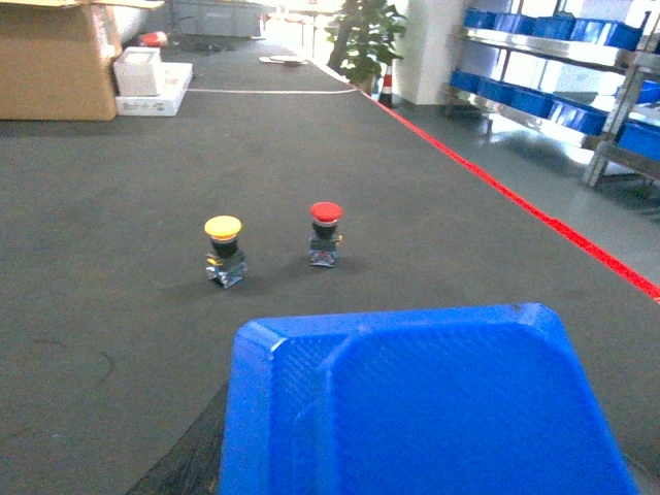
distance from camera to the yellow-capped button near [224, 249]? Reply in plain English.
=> The range from the camera to the yellow-capped button near [224, 249] is 18.7 inches.
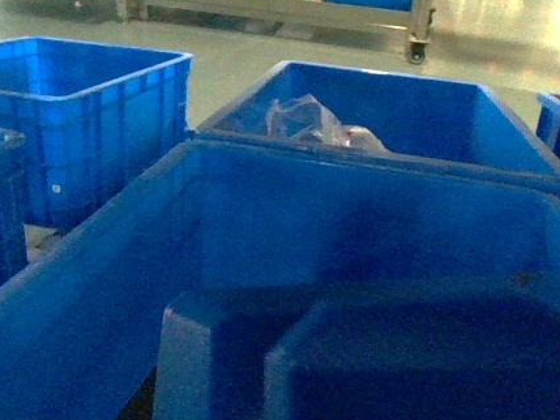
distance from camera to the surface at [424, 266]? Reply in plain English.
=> The range from the camera to the surface at [424, 266] is 18.5 inches.
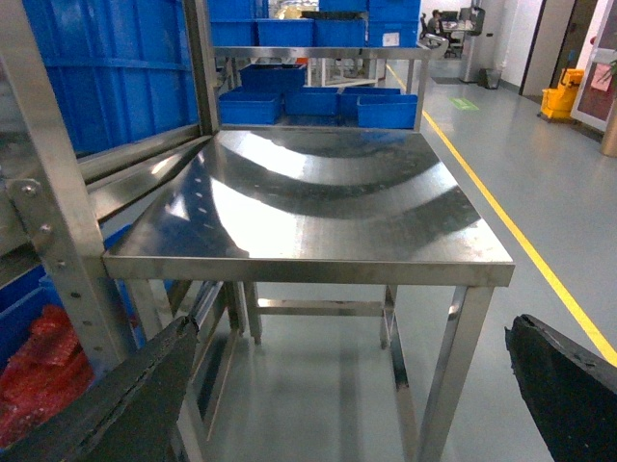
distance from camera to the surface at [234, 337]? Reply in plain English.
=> The range from the camera to the surface at [234, 337] is 54.4 inches.
